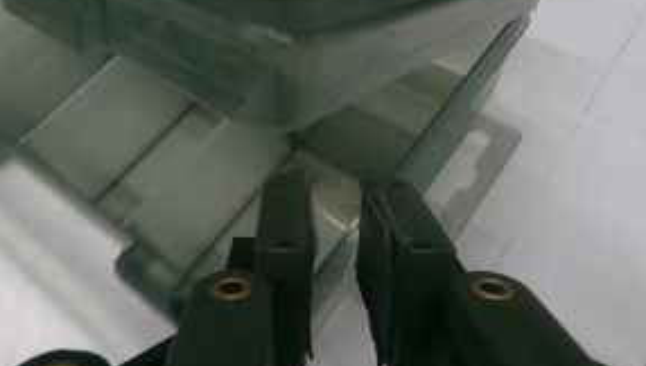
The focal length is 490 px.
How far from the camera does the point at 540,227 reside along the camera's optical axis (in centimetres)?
15.7

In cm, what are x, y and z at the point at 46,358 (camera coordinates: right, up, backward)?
(-3.6, -2.2, -6.0)

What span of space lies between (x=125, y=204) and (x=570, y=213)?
15.0 cm

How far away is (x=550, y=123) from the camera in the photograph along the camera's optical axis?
0.177m

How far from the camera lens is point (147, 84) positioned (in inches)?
6.62

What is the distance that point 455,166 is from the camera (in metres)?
0.133

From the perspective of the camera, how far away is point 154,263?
0.119m

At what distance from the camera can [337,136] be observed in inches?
6.91

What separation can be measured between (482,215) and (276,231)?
0.319 ft

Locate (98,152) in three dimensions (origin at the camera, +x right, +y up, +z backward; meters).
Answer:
(-0.077, 0.010, -0.164)

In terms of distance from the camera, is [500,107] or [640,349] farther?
[500,107]

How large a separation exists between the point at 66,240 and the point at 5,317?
0.102ft

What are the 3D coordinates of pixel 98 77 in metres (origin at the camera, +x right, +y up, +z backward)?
(-0.070, 0.033, -0.150)

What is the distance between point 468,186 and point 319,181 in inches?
2.20

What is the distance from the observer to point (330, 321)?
0.146m

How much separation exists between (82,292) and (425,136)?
120 millimetres

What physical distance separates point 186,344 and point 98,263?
0.117 metres

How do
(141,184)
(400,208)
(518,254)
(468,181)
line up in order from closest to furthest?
(400,208) → (468,181) → (518,254) → (141,184)

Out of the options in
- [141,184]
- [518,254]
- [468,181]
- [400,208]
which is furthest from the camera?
[141,184]

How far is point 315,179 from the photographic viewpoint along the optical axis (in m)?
0.170

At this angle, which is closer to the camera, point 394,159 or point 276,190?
point 276,190

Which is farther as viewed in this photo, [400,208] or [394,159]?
[394,159]

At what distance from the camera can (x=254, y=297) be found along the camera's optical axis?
0.071 meters
